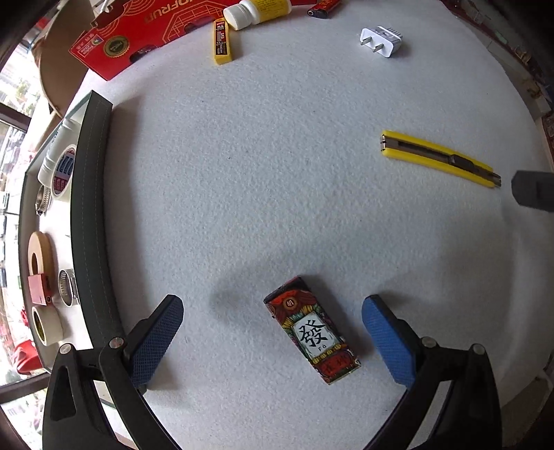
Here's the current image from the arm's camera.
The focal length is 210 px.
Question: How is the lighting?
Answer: Soft and fairly even

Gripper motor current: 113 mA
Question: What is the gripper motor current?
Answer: 113 mA

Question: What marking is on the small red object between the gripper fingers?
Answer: It has a black Chinese character on a white panel.

Question: At what distance from the camera does the point at <420, 297> appear? Answer in millimetres.
Answer: 113 mm

Question: Please tell me the depth of the point at <142, 333> as seen from the camera. Answer in millimetres.
Answer: 70 mm

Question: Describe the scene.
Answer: A pale tabletop is seen from above, with two black gripper fingers on either side of a small red patterned packet. A yellow and black cutter, a white plug adapter and a few other items lie further away. On the left is a dark-edged tray holding rolls of tape and other small things, with a red box near the top.

